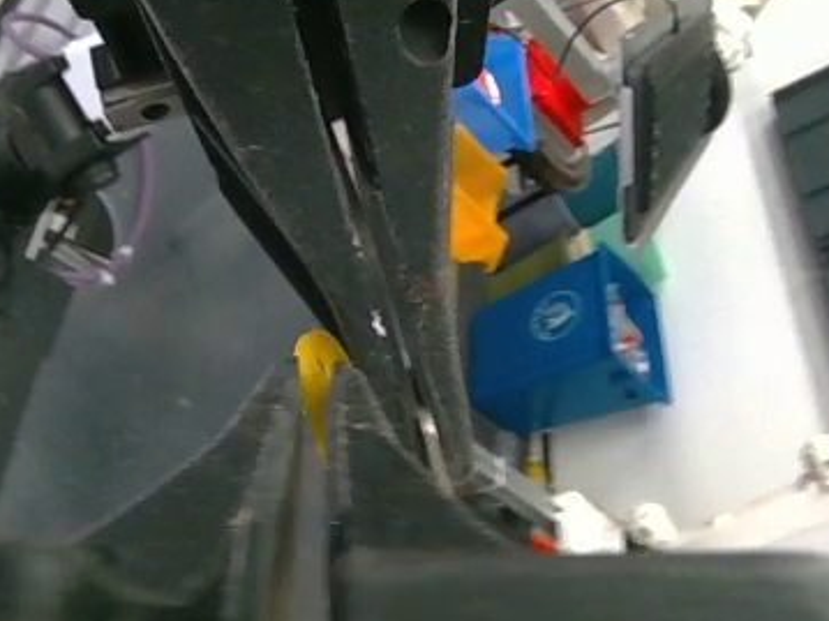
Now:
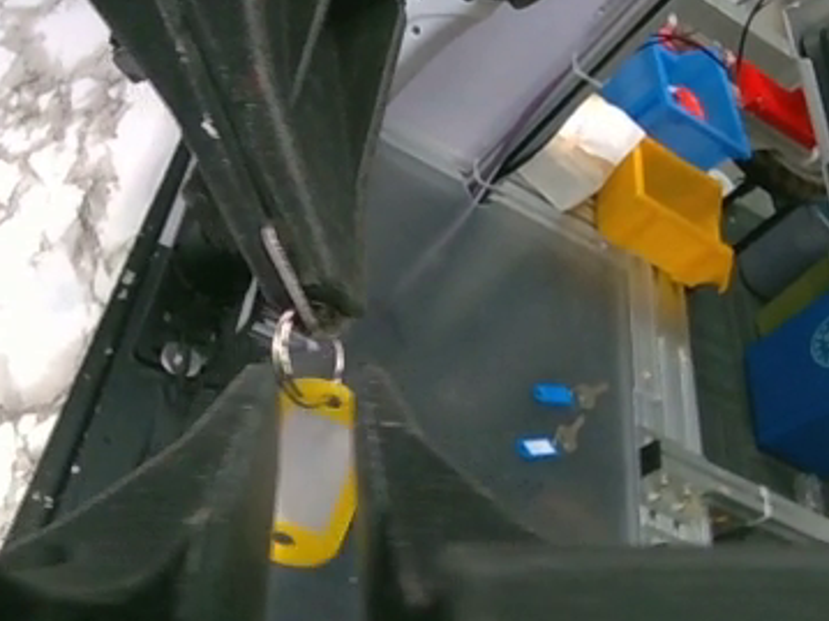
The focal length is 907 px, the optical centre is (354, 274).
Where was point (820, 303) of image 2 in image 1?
[545, 281]
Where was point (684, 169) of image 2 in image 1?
[477, 151]
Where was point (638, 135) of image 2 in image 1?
hidden
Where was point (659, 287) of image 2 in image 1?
hidden
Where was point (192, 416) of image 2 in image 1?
out of view
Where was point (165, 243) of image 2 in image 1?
out of view
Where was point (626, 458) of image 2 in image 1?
hidden
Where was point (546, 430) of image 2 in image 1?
hidden
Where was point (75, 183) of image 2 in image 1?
out of view
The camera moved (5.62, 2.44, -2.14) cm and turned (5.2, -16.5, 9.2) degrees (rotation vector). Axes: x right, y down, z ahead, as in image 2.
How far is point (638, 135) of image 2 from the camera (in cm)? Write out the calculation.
Same point in image 1: hidden, so can't triangulate
Depth: about 106.6 cm
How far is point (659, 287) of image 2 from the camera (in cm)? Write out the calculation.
Same point in image 1: hidden, so can't triangulate
Depth: about 106.8 cm
